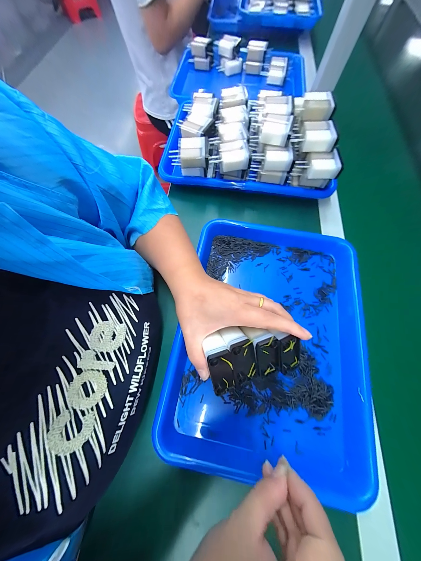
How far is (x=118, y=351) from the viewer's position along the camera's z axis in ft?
0.60

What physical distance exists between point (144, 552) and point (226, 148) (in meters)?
0.53

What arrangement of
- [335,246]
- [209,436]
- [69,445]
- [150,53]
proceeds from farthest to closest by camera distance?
[150,53], [335,246], [209,436], [69,445]

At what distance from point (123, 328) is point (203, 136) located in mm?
329

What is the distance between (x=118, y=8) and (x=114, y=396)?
1.08 meters

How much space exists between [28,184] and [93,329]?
12.2 cm

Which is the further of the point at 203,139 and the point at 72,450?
the point at 203,139

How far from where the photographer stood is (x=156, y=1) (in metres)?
0.52

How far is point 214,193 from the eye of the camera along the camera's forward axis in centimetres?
35.9

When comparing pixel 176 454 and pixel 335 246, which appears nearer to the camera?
pixel 176 454

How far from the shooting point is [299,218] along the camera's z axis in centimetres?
35.9

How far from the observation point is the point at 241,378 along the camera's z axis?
179mm

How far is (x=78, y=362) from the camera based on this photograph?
6.58 inches

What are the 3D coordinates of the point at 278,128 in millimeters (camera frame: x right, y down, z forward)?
(107, -238, 280)

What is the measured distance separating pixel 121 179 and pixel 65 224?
10.8cm

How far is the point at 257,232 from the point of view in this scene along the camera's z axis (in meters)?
0.31

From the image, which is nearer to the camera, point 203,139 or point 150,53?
point 203,139

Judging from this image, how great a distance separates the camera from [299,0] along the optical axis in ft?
1.81

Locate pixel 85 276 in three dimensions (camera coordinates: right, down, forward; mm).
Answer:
(-105, -3, 150)

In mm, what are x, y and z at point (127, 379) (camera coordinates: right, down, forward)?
(-86, 103, 186)

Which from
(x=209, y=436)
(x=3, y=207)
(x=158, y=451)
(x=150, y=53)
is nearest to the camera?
(x=3, y=207)

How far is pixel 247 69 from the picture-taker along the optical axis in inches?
19.59

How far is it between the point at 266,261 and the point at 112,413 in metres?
0.28
